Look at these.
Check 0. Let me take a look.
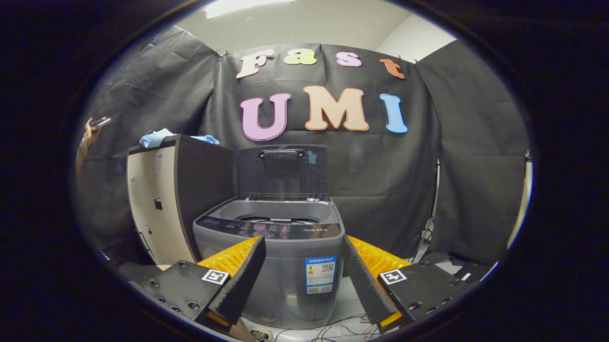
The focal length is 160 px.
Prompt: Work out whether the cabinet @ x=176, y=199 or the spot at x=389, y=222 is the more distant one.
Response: The spot at x=389, y=222, by depth.

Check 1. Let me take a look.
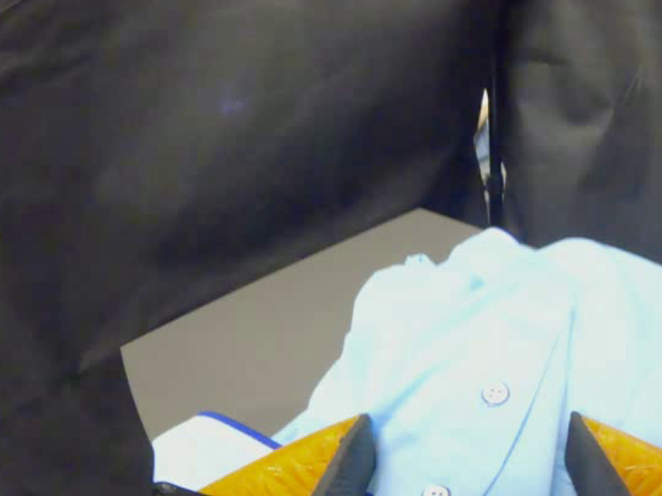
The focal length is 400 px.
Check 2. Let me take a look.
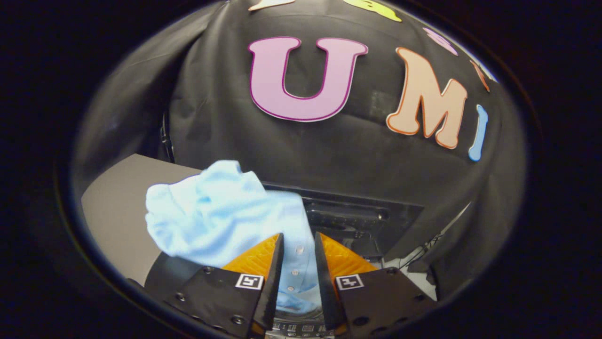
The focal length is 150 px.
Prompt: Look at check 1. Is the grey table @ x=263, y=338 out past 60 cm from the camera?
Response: no

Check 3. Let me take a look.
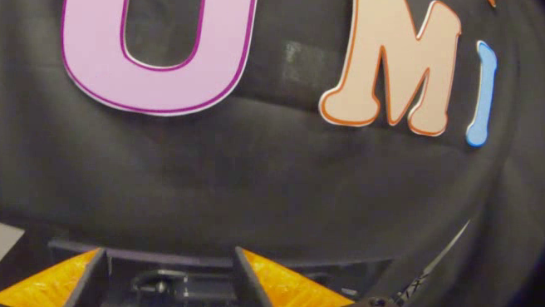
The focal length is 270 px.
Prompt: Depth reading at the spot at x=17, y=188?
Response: Roughly 30.4 cm.

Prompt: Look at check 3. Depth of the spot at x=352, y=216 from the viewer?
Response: About 44.5 cm from the camera.

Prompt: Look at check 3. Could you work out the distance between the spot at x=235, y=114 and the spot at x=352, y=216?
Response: About 28.1 cm, straight-line.

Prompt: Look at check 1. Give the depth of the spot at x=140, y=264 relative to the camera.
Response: Looks like 32.9 cm.

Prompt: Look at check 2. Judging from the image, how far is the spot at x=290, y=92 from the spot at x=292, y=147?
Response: 16.1 cm

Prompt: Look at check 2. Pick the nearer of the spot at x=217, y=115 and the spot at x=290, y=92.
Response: The closer one is the spot at x=290, y=92.

